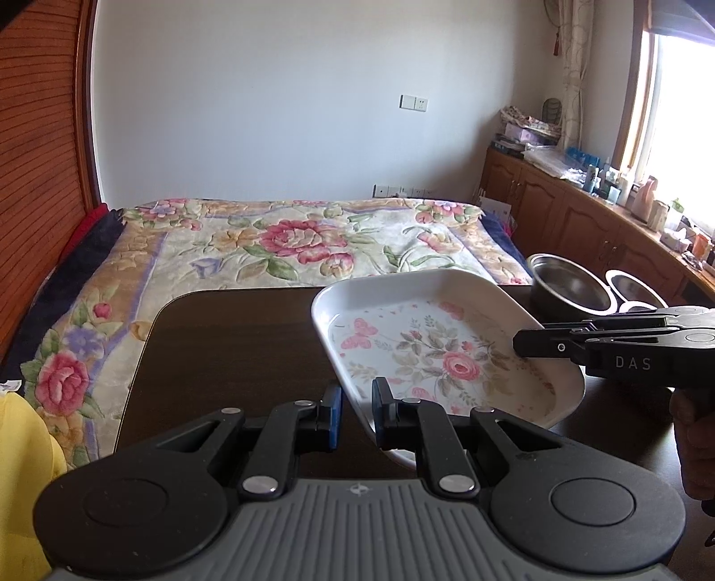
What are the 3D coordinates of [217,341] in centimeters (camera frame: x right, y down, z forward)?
(-12.3, 2.4, 26.8)

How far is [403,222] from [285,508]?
3.948 feet

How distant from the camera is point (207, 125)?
4.921 feet

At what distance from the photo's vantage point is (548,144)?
1.676m

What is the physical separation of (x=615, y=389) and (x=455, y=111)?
2.040 m

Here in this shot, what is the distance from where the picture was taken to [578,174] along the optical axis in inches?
54.82

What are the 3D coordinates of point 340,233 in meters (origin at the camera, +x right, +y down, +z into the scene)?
(-0.070, -0.257, 1.062)

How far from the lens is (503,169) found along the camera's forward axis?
184.5 centimetres

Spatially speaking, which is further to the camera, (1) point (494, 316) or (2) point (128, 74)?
(2) point (128, 74)

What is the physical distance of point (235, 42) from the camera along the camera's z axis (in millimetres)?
1241

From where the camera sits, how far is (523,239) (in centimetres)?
177.6

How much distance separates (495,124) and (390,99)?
75.3 cm

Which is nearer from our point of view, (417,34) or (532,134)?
(417,34)

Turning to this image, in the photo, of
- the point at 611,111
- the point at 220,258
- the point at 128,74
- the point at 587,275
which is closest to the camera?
the point at 587,275

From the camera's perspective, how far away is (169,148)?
150.4 centimetres

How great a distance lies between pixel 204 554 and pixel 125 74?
216.2cm

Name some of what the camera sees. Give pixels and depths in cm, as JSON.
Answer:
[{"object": "floral plate", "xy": [447, 353], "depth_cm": 20.0}, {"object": "dark desk", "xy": [233, 349], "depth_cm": 26.3}, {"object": "bed", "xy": [286, 242], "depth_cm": 97.2}]

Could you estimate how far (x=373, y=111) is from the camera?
168.4cm
